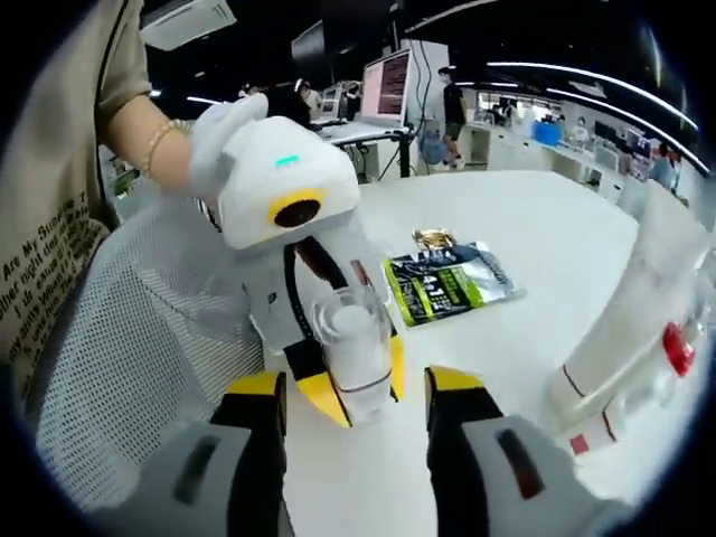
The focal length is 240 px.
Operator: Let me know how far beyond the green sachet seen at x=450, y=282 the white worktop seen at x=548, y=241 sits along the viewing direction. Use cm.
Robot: It's 4.7 centimetres deeper.
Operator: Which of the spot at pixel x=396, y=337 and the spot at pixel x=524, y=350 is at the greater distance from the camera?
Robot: Looks like the spot at pixel x=524, y=350.
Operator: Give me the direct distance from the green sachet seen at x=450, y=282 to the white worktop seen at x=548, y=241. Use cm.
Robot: Close to 24.0 centimetres.
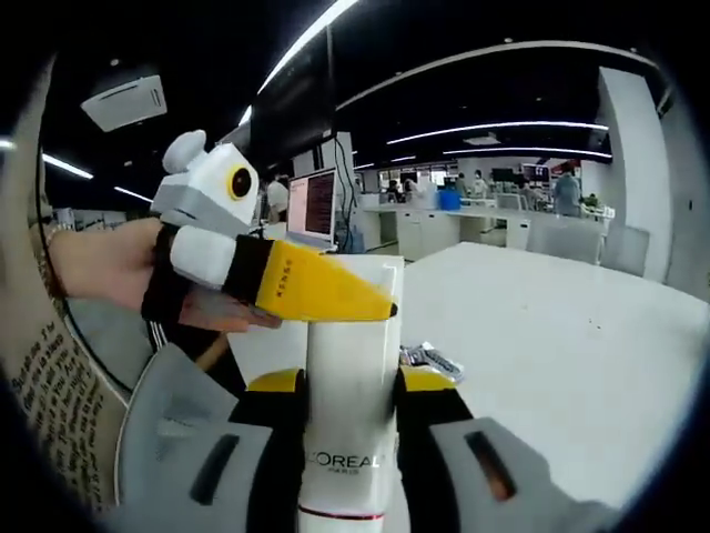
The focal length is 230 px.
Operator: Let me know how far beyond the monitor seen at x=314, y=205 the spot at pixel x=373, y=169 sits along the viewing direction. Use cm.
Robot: It's 473.9 centimetres deeper.
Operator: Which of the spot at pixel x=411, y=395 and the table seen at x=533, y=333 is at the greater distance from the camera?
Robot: Looks like the table seen at x=533, y=333.
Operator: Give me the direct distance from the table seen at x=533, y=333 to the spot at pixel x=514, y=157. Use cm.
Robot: Close to 579.7 centimetres.
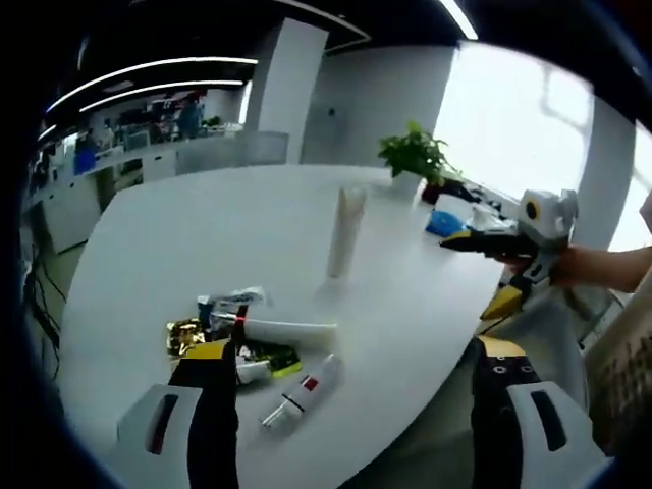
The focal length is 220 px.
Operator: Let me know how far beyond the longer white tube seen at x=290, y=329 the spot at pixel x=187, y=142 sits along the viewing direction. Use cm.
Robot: It's 57.6 centimetres deeper.
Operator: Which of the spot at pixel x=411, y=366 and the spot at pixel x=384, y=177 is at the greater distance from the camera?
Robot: Looks like the spot at pixel x=384, y=177.
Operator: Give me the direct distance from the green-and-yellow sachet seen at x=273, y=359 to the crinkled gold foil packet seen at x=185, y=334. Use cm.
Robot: Close to 13.1 centimetres.
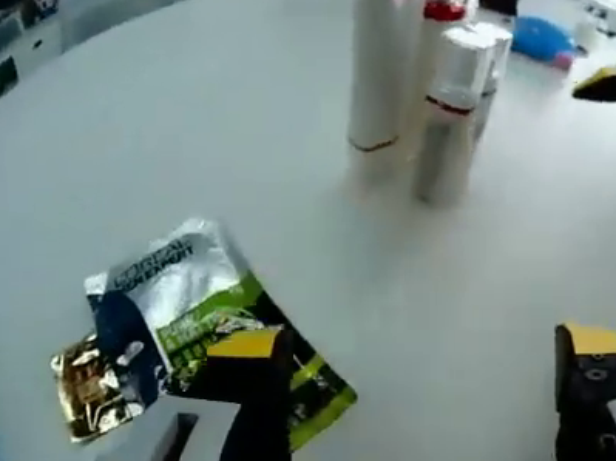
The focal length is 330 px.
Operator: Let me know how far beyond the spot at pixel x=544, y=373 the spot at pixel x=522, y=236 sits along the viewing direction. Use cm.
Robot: It's 6.0 centimetres deeper.
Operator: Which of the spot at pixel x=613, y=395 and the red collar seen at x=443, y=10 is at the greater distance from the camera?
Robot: Looks like the red collar seen at x=443, y=10.
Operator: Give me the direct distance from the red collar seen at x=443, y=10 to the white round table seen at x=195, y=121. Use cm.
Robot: Close to 25.1 centimetres.
